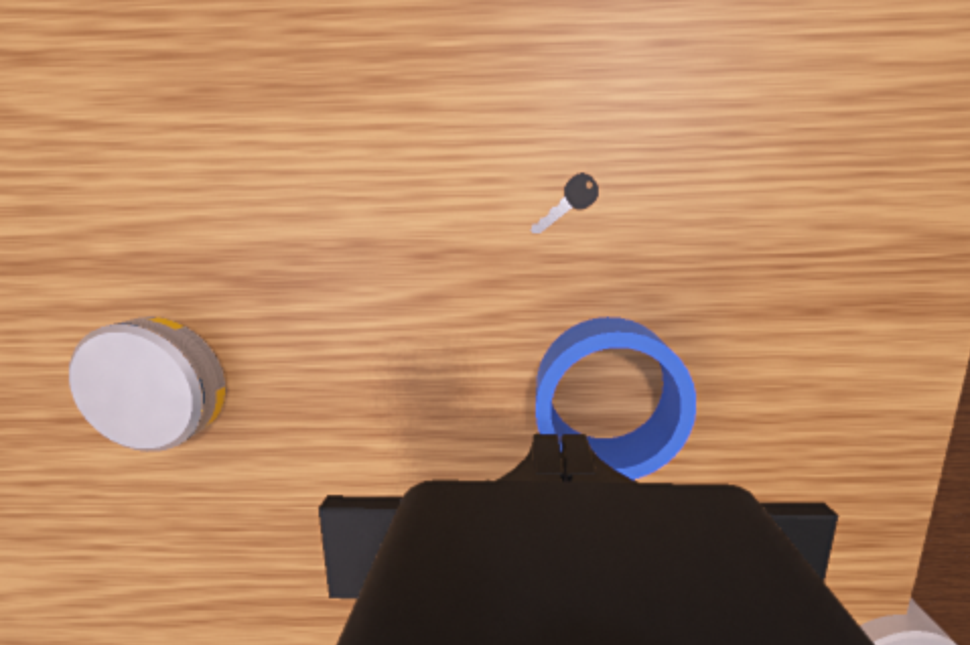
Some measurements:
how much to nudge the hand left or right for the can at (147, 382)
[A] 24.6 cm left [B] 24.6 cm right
[A]
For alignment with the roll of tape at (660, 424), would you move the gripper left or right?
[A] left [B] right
[B]
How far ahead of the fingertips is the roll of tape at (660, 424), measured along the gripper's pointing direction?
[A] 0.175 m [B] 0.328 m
[A]
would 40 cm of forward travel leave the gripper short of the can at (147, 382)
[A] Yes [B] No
[B]
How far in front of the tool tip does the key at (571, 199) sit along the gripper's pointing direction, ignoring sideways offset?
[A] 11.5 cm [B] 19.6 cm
[B]
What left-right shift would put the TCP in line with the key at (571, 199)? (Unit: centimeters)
1.6 cm right.
